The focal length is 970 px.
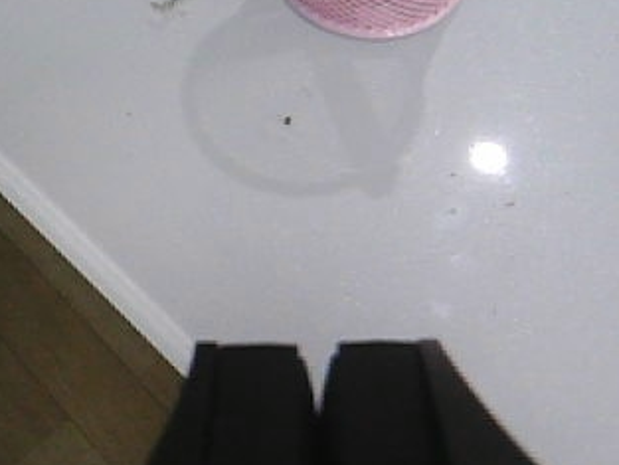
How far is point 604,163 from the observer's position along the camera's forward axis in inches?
14.27

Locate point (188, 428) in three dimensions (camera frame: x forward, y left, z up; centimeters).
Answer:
(9.8, 1.2, -1.9)

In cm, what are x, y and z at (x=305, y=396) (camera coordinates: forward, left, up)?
(10.5, 0.0, -1.7)

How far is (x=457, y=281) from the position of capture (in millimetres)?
338

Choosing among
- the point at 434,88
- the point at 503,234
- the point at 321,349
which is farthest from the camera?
the point at 434,88

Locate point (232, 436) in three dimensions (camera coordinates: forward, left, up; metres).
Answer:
(0.096, 0.007, -0.020)

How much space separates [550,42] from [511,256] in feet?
0.32

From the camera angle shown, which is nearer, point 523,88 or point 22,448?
point 523,88

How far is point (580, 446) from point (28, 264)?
996 millimetres

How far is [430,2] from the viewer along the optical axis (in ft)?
1.23

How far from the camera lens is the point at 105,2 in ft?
1.29

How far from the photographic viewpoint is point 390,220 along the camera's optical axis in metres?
0.35

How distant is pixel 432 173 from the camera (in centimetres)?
35.9

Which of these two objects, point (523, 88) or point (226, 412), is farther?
point (523, 88)

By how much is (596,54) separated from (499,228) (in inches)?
3.61

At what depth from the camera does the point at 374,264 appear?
1.118 feet

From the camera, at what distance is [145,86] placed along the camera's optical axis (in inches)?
14.69

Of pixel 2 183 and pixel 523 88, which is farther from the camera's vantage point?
pixel 523 88

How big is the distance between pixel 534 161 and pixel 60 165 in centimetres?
17.5

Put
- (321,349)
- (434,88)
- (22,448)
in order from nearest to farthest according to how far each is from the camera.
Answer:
1. (321,349)
2. (434,88)
3. (22,448)

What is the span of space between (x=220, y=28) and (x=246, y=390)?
0.30 meters

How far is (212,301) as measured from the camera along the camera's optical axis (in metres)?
0.33
